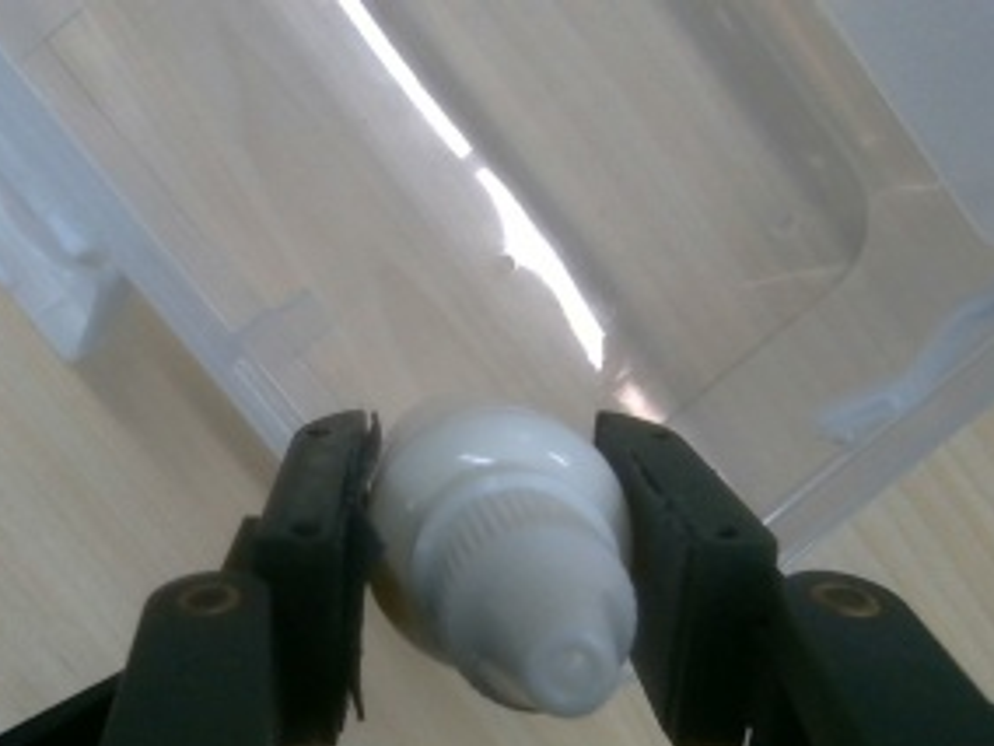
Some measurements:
(1) The small white capped bottle width?
Solution: 27 mm.
